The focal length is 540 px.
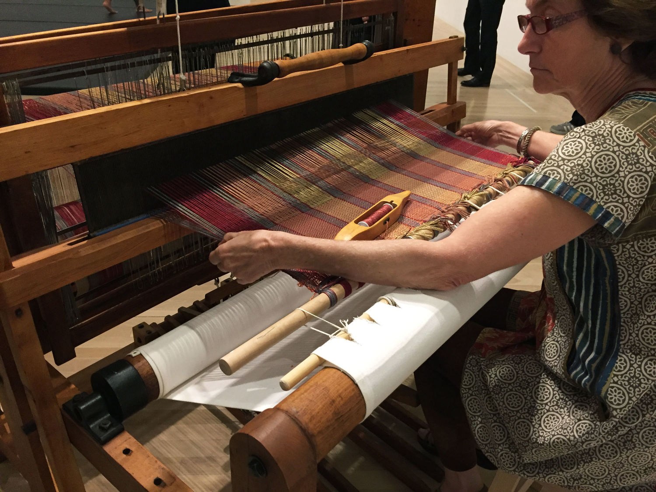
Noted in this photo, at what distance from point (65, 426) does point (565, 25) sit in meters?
1.11

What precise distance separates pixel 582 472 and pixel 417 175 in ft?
2.66

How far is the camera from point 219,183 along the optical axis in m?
1.24

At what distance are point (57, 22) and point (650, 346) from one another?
2.36 m

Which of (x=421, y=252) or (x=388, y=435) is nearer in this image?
(x=421, y=252)

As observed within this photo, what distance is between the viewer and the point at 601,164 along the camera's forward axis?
799 mm

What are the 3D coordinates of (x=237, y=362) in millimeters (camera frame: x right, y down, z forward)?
(-134, 173, 808)

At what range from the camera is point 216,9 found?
140cm

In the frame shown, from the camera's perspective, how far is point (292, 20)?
1406 mm

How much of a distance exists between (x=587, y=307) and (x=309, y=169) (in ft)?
2.40

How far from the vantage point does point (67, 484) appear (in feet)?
3.57

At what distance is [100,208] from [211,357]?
0.36 m

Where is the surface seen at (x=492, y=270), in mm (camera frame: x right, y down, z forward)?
(271, 40, 895)

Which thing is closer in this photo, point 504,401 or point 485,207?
point 485,207

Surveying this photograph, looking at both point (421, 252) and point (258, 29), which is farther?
point (258, 29)

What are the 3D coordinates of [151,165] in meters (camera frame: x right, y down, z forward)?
(-0.37, -0.17, 1.13)

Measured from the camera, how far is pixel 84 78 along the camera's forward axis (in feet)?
4.38

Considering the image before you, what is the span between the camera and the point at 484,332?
118 cm

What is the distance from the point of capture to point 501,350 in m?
1.13

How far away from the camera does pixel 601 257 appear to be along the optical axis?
92 cm

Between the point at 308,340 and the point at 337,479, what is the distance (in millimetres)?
711

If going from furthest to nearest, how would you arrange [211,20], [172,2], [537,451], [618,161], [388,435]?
1. [172,2]
2. [388,435]
3. [211,20]
4. [537,451]
5. [618,161]

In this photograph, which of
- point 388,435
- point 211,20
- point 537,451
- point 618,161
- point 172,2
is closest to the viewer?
point 618,161
